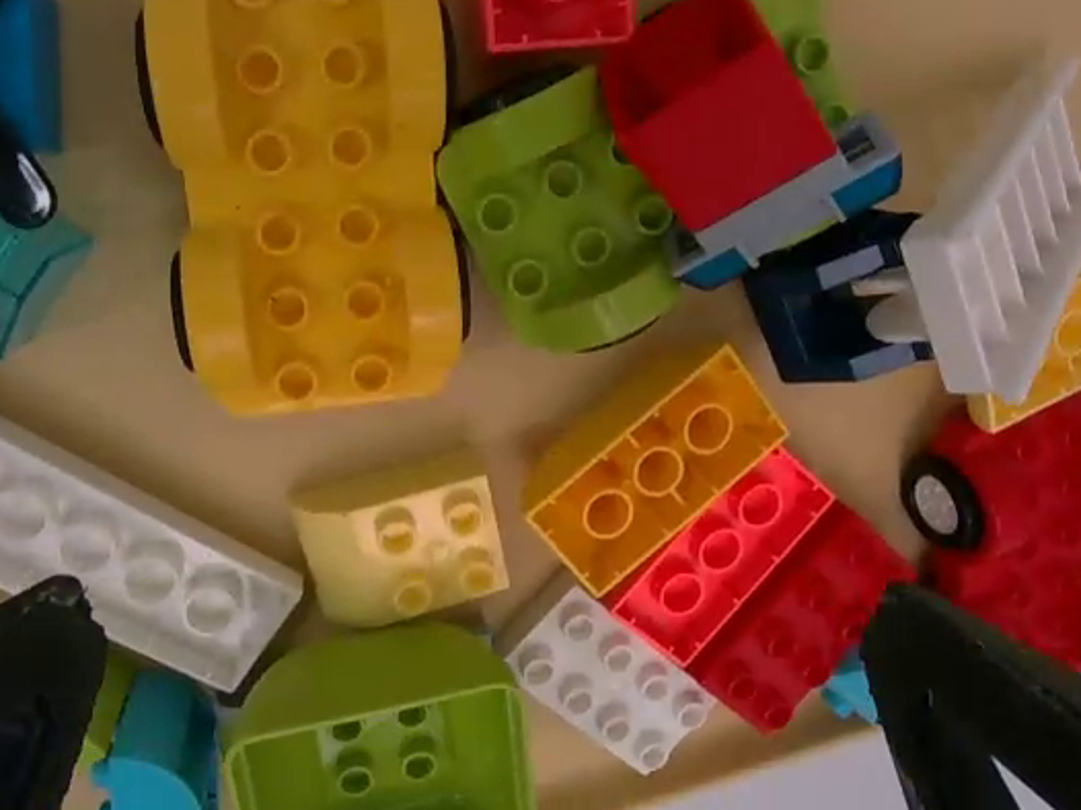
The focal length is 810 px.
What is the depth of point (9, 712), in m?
0.08
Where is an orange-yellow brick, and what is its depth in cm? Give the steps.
Position in the image: (654, 471)
Opposite edges: (550, 544), (749, 373)
Span in the image = √((749 − 550)² + (544 − 373)²) = 262 px
Actual span ≈ 6.6 cm
Distance from the camera = focal length × actual span / span in the image = 810 × 6.6 / 262 = 20.4 cm
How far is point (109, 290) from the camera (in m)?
0.18
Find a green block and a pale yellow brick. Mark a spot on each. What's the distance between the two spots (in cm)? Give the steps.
Green block: pixel (377, 737), depth ≈ 20.4 cm
Pale yellow brick: pixel (401, 539), depth ≈ 19.4 cm
Gap in the image plane ≈ 5.4 cm
Depth gap = 20.4 − 19.4 = 1.0 cm
Straight-line distance = √(gap in the image plane² + depth gap²) = √(5.4² + 1.0²) = 5.5 cm
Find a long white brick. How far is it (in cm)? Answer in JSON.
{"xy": [70, 535], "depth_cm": 18.1}
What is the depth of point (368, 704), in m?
0.17
